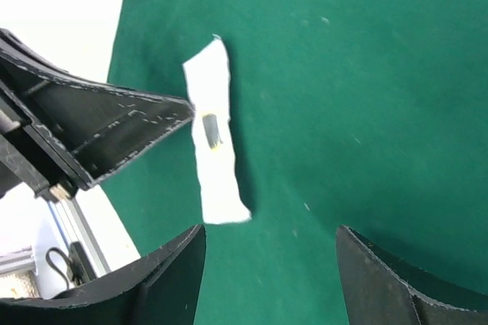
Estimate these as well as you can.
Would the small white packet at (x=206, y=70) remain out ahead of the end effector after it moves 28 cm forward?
no

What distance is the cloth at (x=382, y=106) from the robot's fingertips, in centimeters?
The fingertips are 7.4 cm from the cloth at (x=382, y=106).

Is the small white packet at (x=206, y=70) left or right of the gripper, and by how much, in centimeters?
It comes to 4.3 cm to the left.

